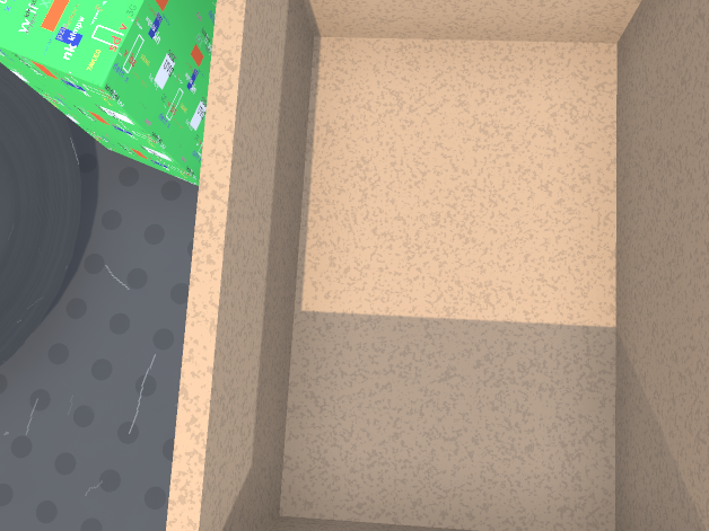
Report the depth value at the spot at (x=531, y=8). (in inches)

roughly 16.3 inches

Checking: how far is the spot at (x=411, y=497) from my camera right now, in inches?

roughly 16.3 inches

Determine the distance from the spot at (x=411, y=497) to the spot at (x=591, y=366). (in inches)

roughly 4.7 inches

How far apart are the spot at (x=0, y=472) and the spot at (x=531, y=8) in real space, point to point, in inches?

roughly 15.4 inches

